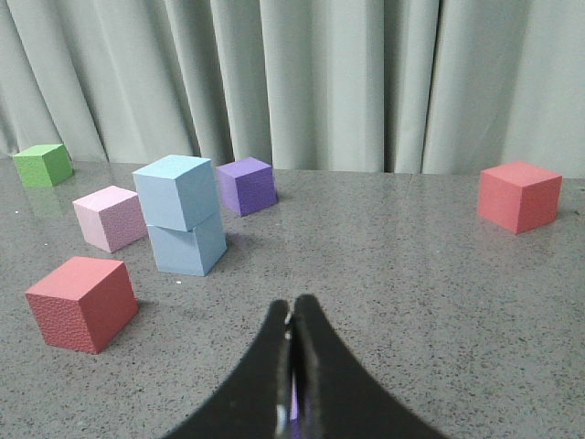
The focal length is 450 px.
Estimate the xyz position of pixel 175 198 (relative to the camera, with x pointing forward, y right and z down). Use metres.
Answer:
(0.456, -0.115, -0.010)

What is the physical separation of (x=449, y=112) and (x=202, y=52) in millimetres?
417

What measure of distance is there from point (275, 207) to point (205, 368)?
1.003 ft

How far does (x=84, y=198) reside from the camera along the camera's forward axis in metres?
0.586

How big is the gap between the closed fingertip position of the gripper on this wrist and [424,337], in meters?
0.304

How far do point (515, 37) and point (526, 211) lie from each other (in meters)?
0.268

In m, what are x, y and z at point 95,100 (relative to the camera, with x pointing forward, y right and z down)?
(0.881, -0.377, -0.212)

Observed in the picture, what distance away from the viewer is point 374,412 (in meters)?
0.067

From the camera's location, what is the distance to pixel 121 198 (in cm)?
57.8

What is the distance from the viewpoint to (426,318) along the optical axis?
40.9 centimetres

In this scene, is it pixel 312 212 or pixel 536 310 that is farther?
pixel 312 212

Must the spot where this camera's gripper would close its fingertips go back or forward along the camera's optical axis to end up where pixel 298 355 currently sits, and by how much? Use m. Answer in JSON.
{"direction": "back", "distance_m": 0.023}

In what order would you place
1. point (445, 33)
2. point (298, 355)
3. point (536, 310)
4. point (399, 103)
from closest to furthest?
point (298, 355), point (536, 310), point (445, 33), point (399, 103)

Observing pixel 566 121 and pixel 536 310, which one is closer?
pixel 536 310

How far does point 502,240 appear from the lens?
0.515 meters

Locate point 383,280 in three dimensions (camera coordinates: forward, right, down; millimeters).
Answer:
(466, 97, 74)

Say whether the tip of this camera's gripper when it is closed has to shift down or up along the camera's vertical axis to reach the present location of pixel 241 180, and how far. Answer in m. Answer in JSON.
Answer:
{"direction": "up", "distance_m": 0.071}

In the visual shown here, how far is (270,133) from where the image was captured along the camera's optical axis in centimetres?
82.8

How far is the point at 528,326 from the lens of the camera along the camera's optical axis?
389 millimetres

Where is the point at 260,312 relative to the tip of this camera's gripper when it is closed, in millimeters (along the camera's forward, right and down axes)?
(323, -32, 69)

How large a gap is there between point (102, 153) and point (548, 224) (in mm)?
796

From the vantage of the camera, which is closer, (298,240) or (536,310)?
(536,310)

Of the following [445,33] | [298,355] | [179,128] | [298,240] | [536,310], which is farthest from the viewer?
[179,128]

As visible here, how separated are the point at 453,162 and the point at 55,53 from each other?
0.726 m

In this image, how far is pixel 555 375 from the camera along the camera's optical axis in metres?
0.340

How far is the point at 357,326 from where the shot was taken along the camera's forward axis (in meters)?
0.408

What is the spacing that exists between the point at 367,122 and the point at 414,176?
0.112 m
